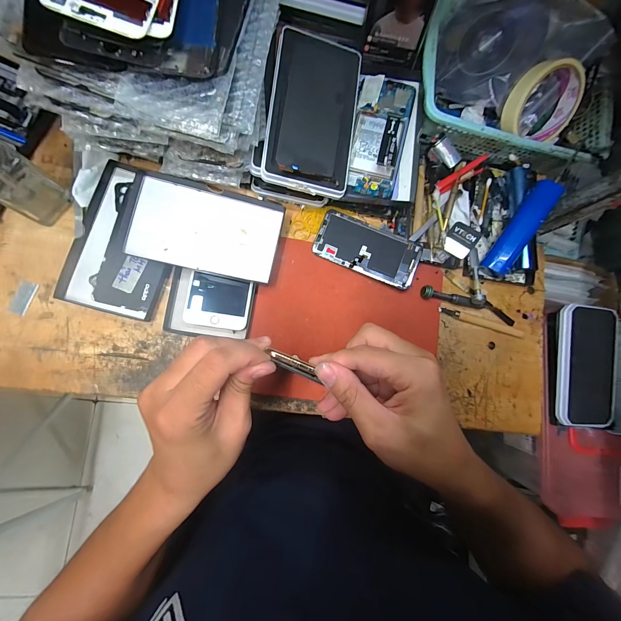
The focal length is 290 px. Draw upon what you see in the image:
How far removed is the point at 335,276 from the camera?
38.4 cm

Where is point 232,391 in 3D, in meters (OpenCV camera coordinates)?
(-0.057, 0.060, 0.212)

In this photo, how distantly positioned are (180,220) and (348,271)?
0.728ft

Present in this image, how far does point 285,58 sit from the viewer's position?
32.5cm

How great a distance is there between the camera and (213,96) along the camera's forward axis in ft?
0.80

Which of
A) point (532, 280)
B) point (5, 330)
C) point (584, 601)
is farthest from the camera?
point (532, 280)

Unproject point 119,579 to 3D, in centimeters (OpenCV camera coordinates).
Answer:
(-15.7, 22.1, 23.5)

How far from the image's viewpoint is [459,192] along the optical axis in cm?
40.7

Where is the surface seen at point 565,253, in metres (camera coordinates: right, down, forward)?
(0.475, -0.106, 0.534)

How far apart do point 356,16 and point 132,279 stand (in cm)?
40.9

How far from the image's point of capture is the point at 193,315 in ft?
1.14

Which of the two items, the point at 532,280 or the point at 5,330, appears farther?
the point at 532,280

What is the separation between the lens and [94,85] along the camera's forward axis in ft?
0.79

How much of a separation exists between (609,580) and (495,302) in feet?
1.48

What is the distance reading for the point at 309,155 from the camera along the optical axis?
0.34 m

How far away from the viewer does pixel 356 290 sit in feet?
1.27

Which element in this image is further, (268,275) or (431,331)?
(431,331)

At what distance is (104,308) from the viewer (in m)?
0.34

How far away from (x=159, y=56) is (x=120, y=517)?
0.38 m

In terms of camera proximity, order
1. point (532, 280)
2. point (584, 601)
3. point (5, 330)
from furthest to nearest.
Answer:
point (532, 280) > point (5, 330) > point (584, 601)

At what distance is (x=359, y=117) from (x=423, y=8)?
0.12 metres

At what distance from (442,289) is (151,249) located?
38.3 cm
